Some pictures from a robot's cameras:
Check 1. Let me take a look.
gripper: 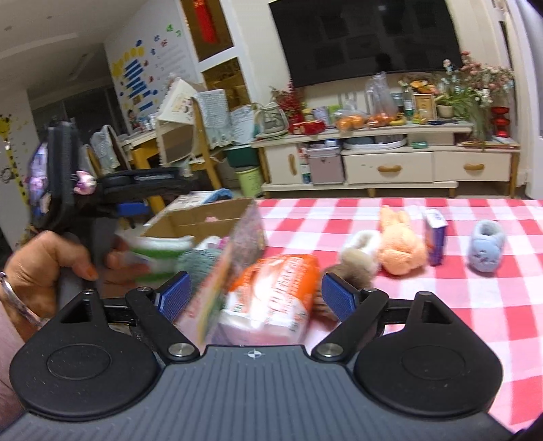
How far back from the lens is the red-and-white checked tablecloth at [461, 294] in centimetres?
24.2
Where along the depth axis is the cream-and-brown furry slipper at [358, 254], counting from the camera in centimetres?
28.4
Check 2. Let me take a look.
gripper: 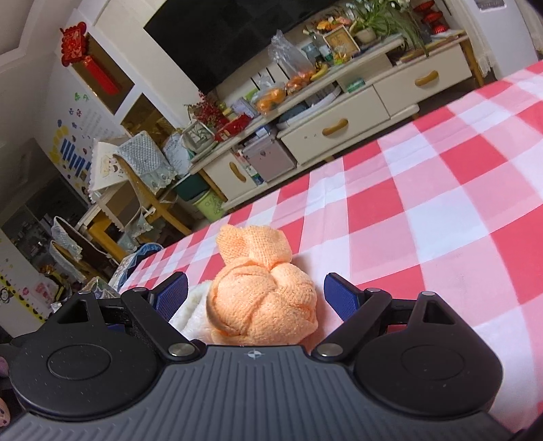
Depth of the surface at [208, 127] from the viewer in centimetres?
142.8
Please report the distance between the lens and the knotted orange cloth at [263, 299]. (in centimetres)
11.2
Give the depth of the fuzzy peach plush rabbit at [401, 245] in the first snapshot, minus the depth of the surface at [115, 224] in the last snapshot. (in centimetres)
-129.7
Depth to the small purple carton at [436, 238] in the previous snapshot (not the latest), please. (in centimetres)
28.1
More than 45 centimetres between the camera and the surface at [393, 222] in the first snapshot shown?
no
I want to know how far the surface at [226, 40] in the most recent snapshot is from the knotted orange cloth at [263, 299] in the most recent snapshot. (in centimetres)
148.0
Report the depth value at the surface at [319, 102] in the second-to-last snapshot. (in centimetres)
153.4
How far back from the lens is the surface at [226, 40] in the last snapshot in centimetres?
113.5
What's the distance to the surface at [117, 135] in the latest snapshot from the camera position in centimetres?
172.7
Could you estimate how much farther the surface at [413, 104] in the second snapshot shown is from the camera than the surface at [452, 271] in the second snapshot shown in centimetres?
84.1
